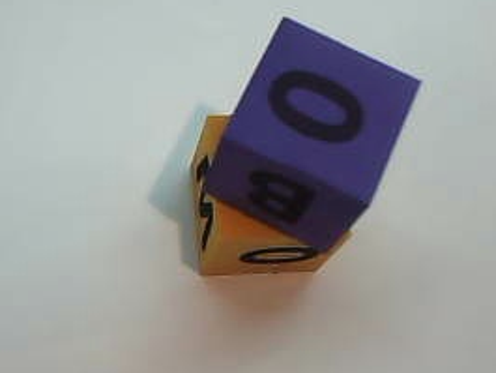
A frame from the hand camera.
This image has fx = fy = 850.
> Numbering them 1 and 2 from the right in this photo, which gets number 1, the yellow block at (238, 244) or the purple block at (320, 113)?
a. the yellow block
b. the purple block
b. the purple block
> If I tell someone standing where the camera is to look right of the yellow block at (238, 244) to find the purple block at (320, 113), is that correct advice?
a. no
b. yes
b. yes
